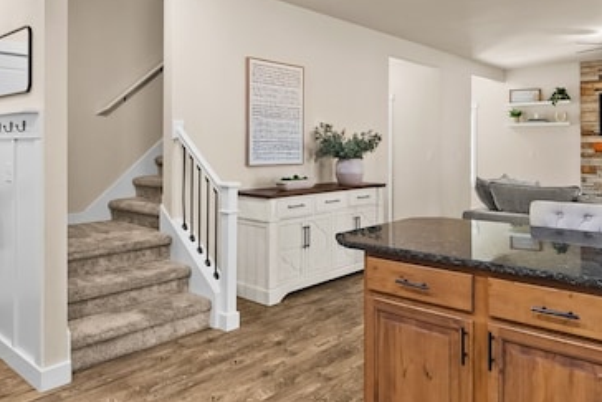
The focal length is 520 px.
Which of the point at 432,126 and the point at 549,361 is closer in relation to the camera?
the point at 549,361

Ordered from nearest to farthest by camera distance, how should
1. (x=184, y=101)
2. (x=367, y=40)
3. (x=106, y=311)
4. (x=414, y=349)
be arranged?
1. (x=414, y=349)
2. (x=106, y=311)
3. (x=184, y=101)
4. (x=367, y=40)

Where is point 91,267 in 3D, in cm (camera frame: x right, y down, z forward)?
(-144, 44, 359)

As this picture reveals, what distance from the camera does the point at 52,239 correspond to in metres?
2.82

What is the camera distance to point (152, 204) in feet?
14.6

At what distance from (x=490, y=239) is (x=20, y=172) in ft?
8.26

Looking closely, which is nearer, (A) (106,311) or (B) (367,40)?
(A) (106,311)

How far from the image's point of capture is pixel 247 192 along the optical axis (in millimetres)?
4344

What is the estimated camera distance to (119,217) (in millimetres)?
4639

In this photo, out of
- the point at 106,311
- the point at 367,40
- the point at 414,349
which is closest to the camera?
the point at 414,349

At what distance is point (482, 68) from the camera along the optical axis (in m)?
8.58

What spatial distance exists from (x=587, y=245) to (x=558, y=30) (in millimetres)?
5033

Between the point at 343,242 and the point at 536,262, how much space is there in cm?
74

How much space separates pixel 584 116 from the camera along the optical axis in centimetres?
859

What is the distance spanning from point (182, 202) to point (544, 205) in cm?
255

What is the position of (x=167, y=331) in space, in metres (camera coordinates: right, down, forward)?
(-0.88, 0.85, 3.51)

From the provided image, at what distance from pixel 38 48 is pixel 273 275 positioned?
7.93 feet

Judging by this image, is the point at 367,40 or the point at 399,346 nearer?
the point at 399,346

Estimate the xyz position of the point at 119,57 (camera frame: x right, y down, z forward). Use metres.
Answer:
(-1.72, -1.37, 4.79)

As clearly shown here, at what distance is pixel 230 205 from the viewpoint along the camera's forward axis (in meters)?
3.63

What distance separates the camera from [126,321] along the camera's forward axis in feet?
10.9

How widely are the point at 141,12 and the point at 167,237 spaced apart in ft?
7.78

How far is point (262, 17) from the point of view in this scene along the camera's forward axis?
183 inches
